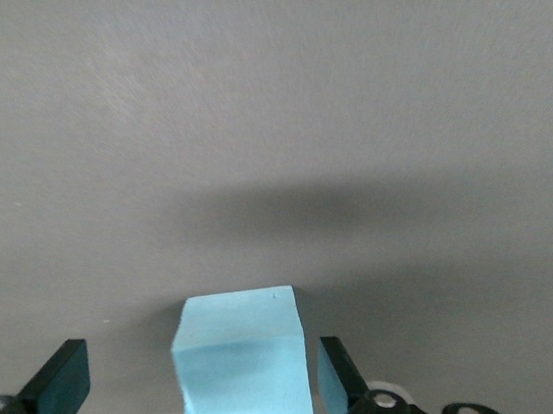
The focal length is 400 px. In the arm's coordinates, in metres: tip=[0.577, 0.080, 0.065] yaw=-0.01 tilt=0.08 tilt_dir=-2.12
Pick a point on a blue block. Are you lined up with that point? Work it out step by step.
Blue block: pixel (243, 373)
Going straight down, the gripper lands at: (206, 353)
Offset right in the picture ≈ 0.016 m
Offset up in the picture ≈ -0.009 m
Picture right, in the arm's axes = (cos(yaw), sin(yaw)) = (cos(-0.01), sin(-0.01)) = (1.000, -0.010)
Picture up, in the arm's axes = (-sin(yaw), cos(yaw)) = (0.010, 1.000)
Move = offset right × picture right + offset up × picture up = 0.016 × (1.000, -0.010) + (-0.009) × (0.010, 1.000) = (0.016, -0.009) m
Target = tip + move = (0.577, 0.080) + (0.016, -0.009) = (0.593, 0.071) m
Length of the move = √(0.016² + (-0.009)²) = 0.018 m
Lined up (within 0.02 m)? 0.018 < 0.02, so yes
